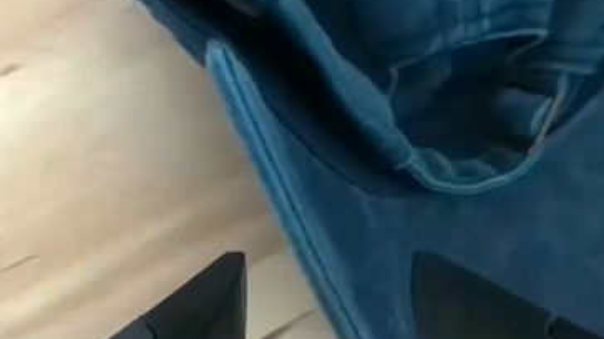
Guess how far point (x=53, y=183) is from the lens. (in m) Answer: It's 0.168 m away.
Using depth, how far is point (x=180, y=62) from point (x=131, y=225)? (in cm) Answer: Around 5.5 cm.
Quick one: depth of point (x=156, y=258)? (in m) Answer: Roughly 0.170 m from the viewpoint.
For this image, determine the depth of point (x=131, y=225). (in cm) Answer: The camera is 17.0 cm from point (x=131, y=225).
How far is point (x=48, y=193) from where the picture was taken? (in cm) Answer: It's about 16.7 cm away.
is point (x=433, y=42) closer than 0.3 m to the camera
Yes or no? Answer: Yes.
